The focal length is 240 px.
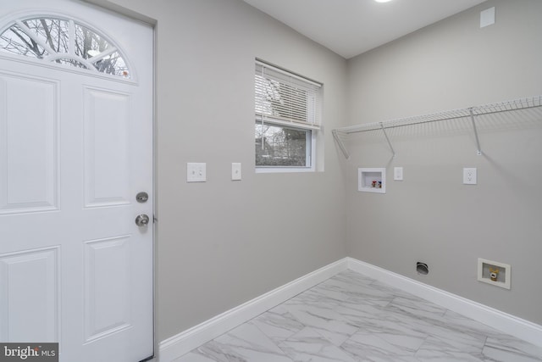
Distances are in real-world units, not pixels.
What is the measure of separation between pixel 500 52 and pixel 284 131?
166 centimetres

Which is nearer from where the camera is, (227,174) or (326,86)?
(227,174)

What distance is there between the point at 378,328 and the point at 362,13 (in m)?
2.39

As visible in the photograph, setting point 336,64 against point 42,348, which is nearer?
point 42,348

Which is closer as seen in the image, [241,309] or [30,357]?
[30,357]

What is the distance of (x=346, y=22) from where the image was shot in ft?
6.50

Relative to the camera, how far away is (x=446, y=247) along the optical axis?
1.98 meters

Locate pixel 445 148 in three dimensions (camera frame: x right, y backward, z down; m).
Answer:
(1.45, -1.96, -0.27)

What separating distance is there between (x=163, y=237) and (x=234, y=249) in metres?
0.53

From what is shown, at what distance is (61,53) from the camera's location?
115cm

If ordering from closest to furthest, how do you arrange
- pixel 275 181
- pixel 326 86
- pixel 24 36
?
pixel 24 36
pixel 275 181
pixel 326 86

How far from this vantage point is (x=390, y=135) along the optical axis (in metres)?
2.31

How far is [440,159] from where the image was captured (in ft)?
6.53

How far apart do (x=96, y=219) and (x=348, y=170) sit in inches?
91.2

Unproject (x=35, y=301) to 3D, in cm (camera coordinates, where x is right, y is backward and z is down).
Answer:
(-111, -112, 57)

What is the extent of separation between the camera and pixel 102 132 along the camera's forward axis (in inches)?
49.6

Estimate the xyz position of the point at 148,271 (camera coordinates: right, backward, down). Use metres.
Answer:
(-0.74, -1.42, 0.54)

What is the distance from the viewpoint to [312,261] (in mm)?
2355

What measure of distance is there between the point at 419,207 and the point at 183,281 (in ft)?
6.68

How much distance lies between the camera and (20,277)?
1.08m

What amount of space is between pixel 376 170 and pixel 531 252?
1.22 metres

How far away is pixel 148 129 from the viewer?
55.2 inches

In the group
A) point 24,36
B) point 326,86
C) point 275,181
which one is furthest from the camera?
point 326,86
